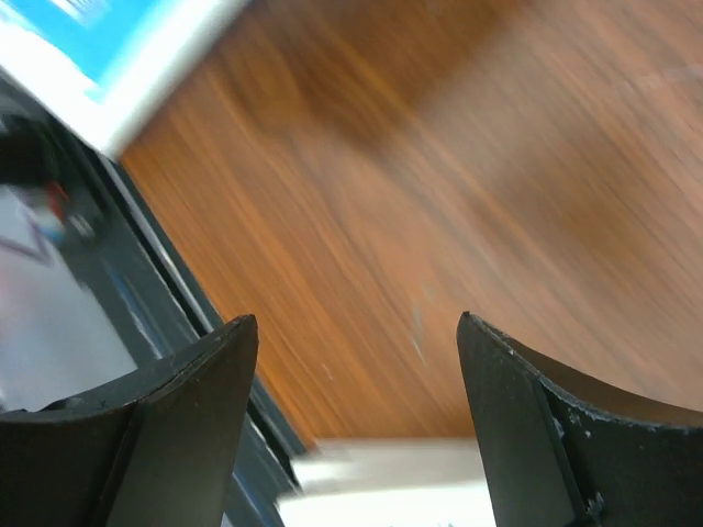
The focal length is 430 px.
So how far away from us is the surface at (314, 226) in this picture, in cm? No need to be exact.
Around 30 cm
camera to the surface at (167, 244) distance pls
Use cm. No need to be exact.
Around 39 cm
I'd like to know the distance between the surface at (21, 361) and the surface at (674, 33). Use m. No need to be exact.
Around 0.77 m
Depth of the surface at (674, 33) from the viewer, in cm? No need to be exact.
Around 18 cm
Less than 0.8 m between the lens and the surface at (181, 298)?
Yes
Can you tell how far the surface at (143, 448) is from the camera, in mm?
Around 71 mm
